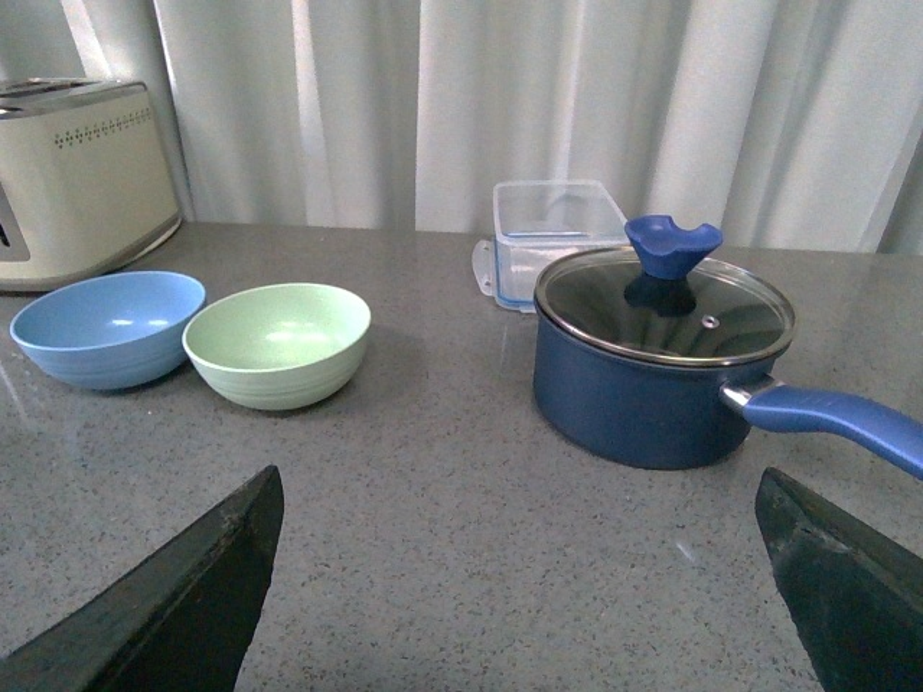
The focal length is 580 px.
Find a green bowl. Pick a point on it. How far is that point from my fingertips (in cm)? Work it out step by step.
Where the fingertips would meet: pixel (507, 482), depth ~ 10.0 cm
Green bowl: pixel (277, 346), depth ~ 48.3 cm
Ahead = object depth - fingertip depth = 48.3 - 10.0 = 38.3 cm
Right of the fingertips ~ -16.3 cm
Down from the fingertips ~ -2.8 cm
Straight-line distance = sqrt(ahead**2 + right**2 + down**2) = sqrt(38.3**2 + (-16.3)**2 + (-2.8)**2) = 41.7 cm
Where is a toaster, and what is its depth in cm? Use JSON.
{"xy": [88, 198], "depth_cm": 59.3}
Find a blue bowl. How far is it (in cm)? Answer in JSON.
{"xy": [107, 332], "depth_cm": 48.9}
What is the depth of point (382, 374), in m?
0.472
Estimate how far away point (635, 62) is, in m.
0.650
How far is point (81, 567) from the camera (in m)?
0.308
